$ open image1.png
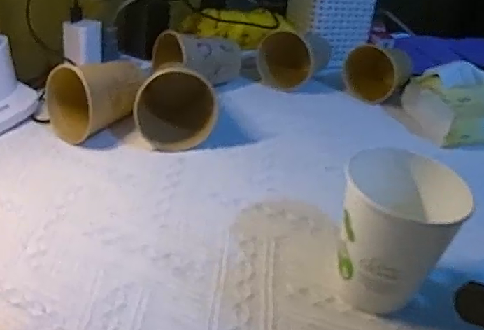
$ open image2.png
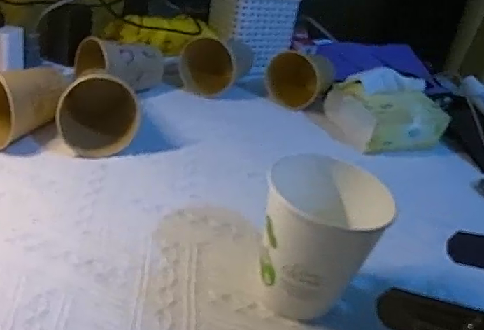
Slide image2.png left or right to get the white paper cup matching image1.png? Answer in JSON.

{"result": "right"}

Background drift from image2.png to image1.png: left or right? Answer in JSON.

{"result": "right"}

